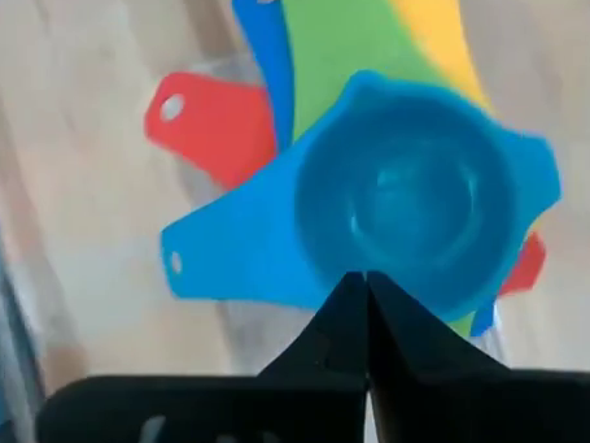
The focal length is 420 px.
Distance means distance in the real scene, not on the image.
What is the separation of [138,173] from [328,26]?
121 millimetres

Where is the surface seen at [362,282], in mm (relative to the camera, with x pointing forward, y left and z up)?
(97, -16, -14)

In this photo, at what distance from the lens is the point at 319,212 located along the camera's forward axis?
0.131 metres

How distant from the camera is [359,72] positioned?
12.5 centimetres

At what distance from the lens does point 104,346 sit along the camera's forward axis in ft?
0.678

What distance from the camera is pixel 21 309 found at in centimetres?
21.1

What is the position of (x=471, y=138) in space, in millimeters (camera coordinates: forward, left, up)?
(118, -51, 24)

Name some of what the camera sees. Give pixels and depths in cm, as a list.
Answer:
- light blue cup (405, 211): 13.1 cm

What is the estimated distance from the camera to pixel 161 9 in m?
0.209

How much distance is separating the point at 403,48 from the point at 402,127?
0.076ft

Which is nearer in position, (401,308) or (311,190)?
(401,308)

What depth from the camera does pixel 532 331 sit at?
0.610 feet

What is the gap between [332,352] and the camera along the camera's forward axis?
65mm

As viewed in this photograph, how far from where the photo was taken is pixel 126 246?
0.679ft

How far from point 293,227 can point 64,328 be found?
14.6cm

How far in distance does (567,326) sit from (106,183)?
22.6 cm

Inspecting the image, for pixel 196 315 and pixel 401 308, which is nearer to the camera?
pixel 401 308

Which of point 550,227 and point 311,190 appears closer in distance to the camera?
point 311,190
